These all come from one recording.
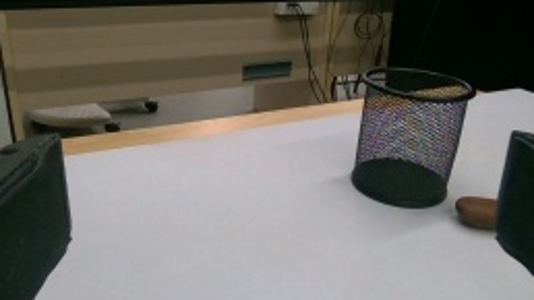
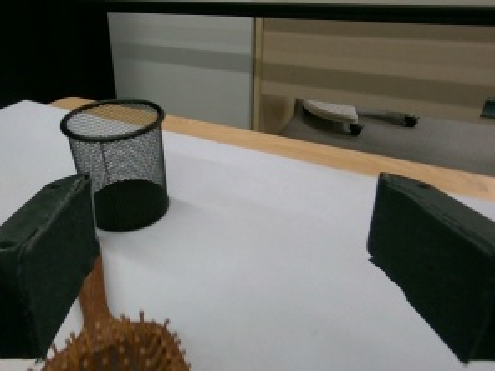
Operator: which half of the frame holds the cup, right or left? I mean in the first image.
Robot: right
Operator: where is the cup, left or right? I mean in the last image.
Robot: left
